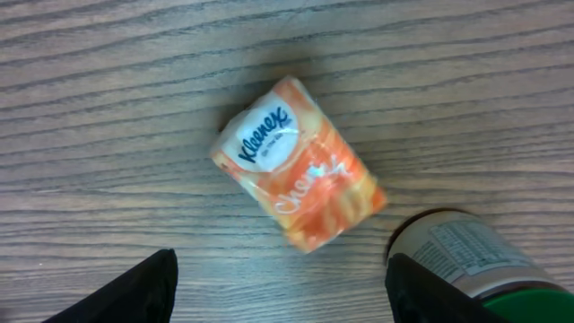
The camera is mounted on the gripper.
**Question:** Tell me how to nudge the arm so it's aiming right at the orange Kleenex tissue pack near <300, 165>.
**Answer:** Shift 7 mm right and 16 mm up.

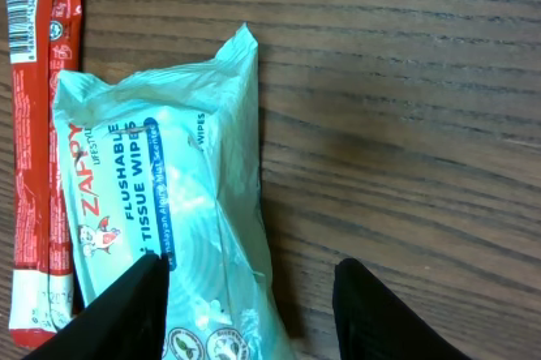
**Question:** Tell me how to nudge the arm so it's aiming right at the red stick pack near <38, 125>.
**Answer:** Shift 85 mm left and 1 mm up.

